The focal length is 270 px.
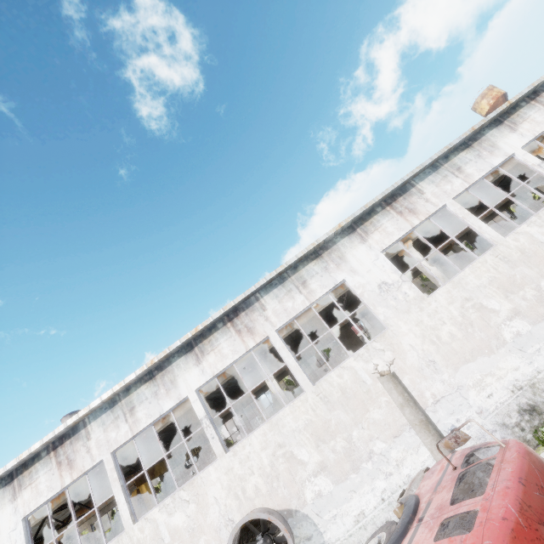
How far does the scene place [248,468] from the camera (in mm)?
9844

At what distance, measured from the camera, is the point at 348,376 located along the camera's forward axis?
10.3 m

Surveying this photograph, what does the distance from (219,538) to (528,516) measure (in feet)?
33.6

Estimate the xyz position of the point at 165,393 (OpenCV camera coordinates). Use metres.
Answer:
(-4.46, 5.10, 11.38)

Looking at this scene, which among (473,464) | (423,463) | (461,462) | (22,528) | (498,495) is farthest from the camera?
(22,528)

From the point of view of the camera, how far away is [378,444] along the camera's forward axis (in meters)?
9.38

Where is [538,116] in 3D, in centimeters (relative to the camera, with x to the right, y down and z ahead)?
(1261, -738, 1288)

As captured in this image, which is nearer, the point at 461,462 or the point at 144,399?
the point at 461,462

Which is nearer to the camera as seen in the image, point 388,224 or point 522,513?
point 522,513

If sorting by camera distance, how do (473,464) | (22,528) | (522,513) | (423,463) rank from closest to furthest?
(522,513), (473,464), (423,463), (22,528)

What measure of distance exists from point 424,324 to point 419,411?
5.82 m

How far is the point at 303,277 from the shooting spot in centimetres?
1212

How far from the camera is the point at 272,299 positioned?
1202cm

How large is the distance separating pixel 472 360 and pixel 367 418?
4.29 meters

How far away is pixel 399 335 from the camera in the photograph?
1052 centimetres

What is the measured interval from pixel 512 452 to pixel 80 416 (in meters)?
14.0

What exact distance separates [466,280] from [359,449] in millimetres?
7552

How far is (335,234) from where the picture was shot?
490 inches

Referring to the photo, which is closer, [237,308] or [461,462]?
[461,462]

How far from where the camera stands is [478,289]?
34.7ft

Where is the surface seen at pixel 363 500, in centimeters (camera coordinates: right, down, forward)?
(299, 747, 891)

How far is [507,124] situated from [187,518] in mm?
21532

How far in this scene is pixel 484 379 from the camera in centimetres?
949
